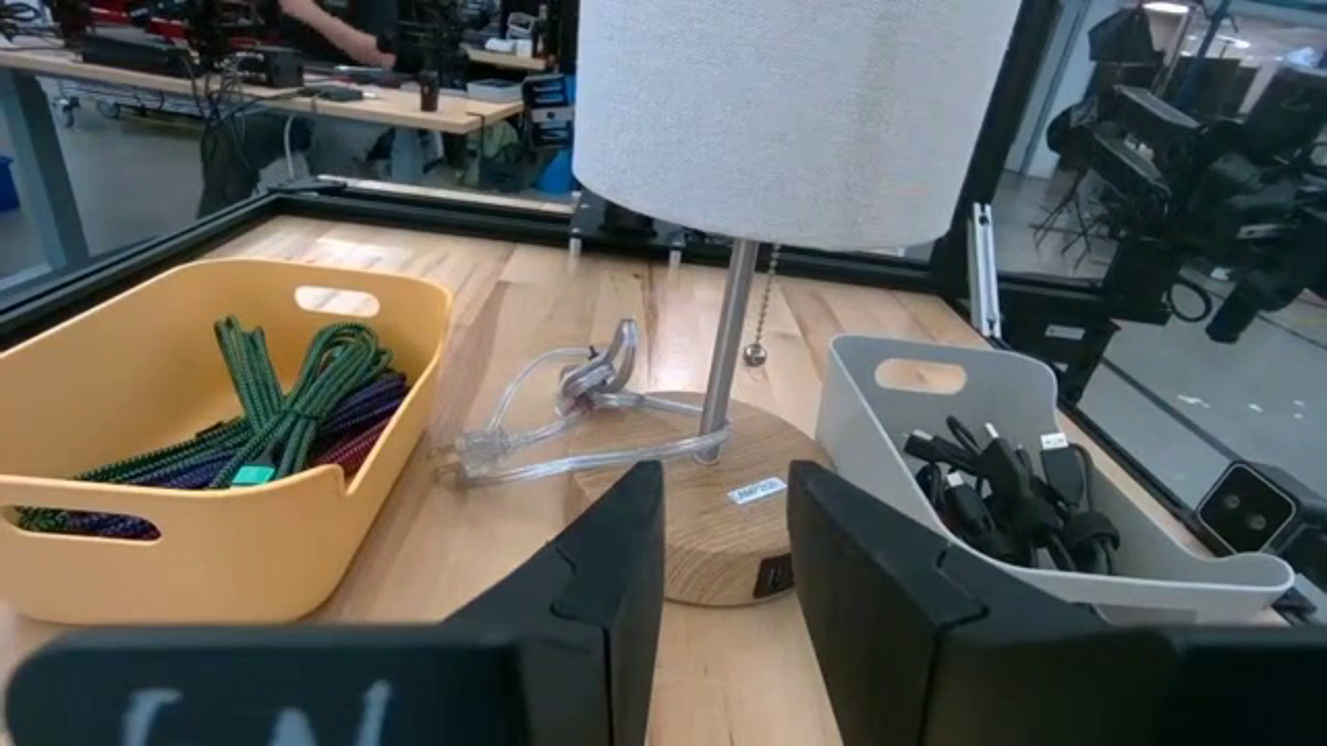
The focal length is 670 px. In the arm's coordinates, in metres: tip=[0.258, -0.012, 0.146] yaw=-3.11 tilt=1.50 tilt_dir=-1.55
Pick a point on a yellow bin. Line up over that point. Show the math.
Yellow bin: pixel (117, 382)
Spot straight below the gripper: below the picture
Offset right in the picture ≈ -0.252 m
Offset up in the picture ≈ 0.186 m
Picture right, in the arm's axes = (cos(yaw), sin(yaw)) = (cos(-3.11), sin(-3.11)) = (-1.000, -0.032)
Picture up, in the arm's axes = (-sin(yaw), cos(yaw)) = (0.032, -1.000)
Move = offset right × picture right + offset up × picture up = -0.252 × (-1.000, -0.032) + 0.186 × (0.032, -1.000) = (0.258, -0.178) m
New position = tip + move = (0.258, -0.012) + (0.258, -0.178) = (0.516, -0.190) m
Distance to move = √(0.258² + (-0.178)²) = 0.313 m
Lined up already (within 0.02 m)? 0.313 ≥ 0.02, so no
